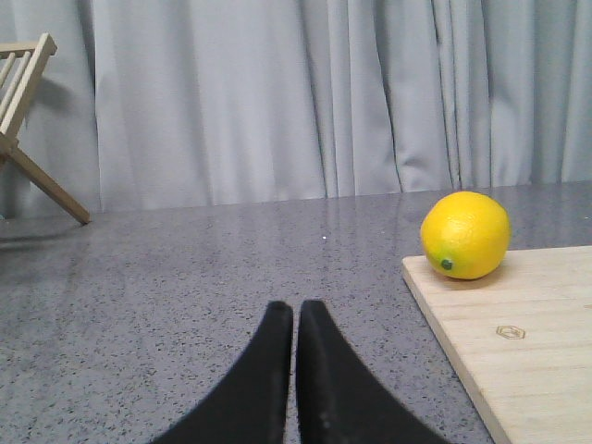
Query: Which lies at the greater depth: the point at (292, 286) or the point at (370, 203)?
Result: point at (370, 203)
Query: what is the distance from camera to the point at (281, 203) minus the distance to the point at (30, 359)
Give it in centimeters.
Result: 39.5
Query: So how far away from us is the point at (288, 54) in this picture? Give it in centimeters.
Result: 68.7
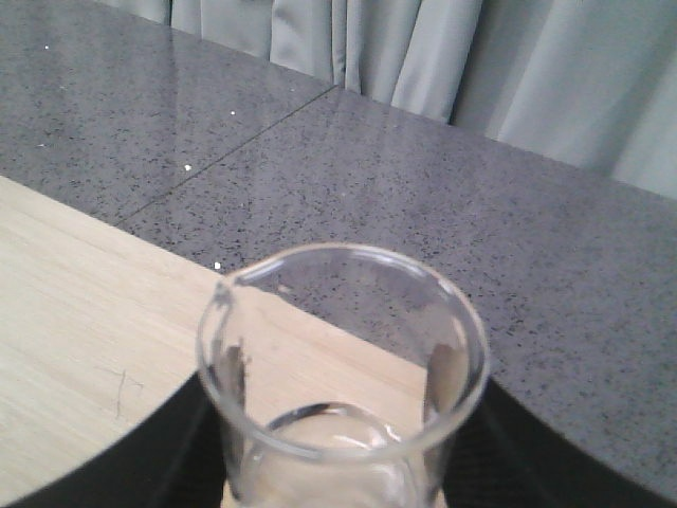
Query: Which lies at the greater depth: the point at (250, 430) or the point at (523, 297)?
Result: point at (523, 297)
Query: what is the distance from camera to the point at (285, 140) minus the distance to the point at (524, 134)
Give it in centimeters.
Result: -7.0
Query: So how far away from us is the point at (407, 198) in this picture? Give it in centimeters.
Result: 37.0
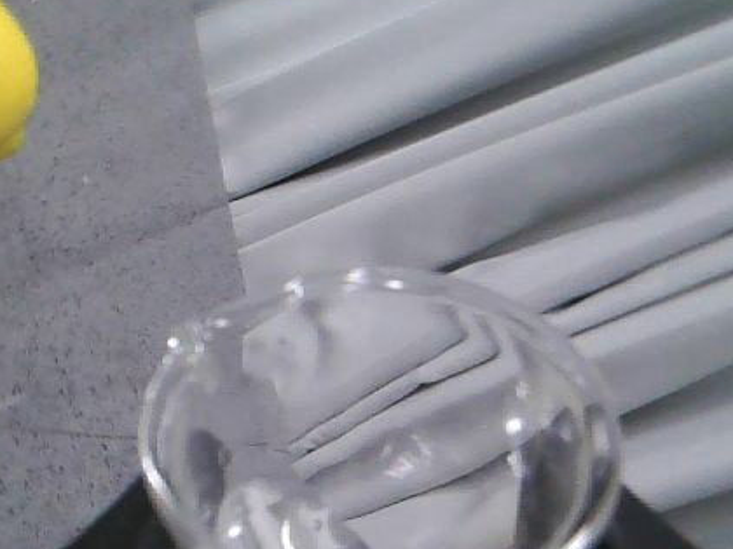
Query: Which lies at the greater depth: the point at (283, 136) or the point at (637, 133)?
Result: point at (283, 136)
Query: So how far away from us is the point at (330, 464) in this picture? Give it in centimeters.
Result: 10.9
